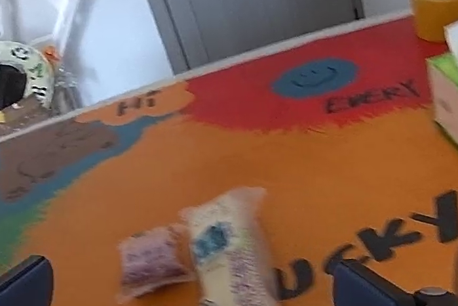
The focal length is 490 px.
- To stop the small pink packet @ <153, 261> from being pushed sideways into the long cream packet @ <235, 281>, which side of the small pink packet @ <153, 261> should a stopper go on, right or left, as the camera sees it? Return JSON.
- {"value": "right"}
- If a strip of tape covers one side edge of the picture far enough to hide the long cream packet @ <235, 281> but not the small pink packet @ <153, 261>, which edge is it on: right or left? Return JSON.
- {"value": "right"}
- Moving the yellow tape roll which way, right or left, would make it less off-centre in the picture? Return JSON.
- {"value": "left"}
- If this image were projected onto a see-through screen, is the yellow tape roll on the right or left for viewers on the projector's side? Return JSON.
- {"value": "right"}
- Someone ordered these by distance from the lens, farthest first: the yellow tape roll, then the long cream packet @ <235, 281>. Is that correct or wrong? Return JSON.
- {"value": "correct"}
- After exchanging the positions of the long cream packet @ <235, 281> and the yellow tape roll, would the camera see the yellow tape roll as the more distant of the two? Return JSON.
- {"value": "no"}
